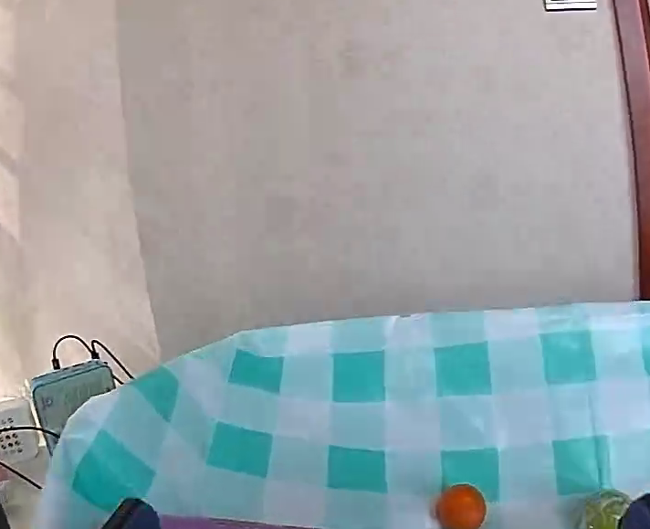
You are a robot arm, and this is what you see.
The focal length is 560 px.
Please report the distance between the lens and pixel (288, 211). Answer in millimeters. Somewhere near 1051 mm.
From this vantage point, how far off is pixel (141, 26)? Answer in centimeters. Maybe 89.8 cm.
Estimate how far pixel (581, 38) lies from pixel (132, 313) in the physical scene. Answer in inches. My estimate is 34.6 in.
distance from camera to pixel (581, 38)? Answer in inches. Estimated at 32.5 in.
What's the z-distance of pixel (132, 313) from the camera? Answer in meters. I'd say 0.912 m.
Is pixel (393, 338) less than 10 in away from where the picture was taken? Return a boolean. False
